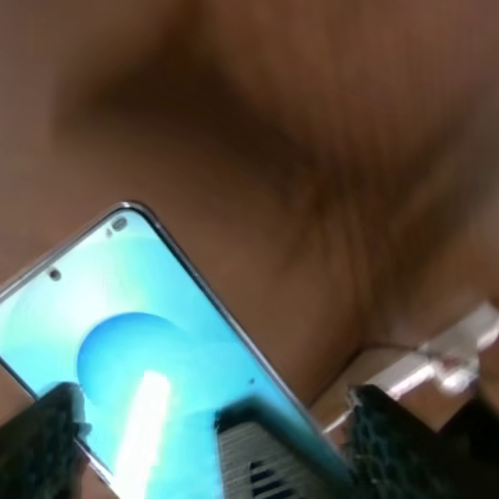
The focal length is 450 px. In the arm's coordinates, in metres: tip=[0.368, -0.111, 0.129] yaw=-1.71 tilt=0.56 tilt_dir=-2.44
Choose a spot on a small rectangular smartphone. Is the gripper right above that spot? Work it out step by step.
Small rectangular smartphone: pixel (110, 320)
Going straight down, the gripper lands at: (125, 229)
Error right in the picture: about -0.013 m
Error up in the picture: about -0.026 m
Picture right, in the arm's axes = (cos(yaw), sin(yaw)) = (cos(-1.71), sin(-1.71)) = (-0.139, -0.990)
Picture up, in the arm's axes = (-sin(yaw), cos(yaw)) = (0.990, -0.139)
Move = error right * picture right + error up * picture up = -0.013 * (-0.139, -0.990) + (-0.026) * (0.990, -0.139) = (-0.024, 0.016) m
New position = tip + move = (0.368, -0.111) + (-0.024, 0.016) = (0.344, -0.095) m
Length of the move = sqrt((-0.024)^2 + 0.016^2) = 0.029 m
Lined up (within 0.02 m)? 0.029 >= 0.02, so no
